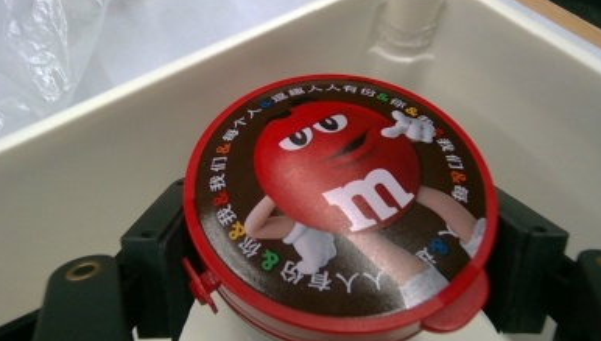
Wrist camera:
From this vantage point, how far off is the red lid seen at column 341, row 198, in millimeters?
The depth is 61 millimeters.
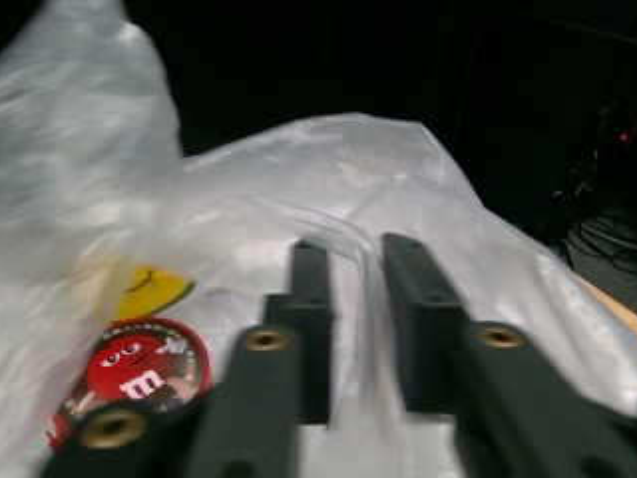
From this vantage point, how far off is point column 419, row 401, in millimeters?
The depth is 81 millimeters.
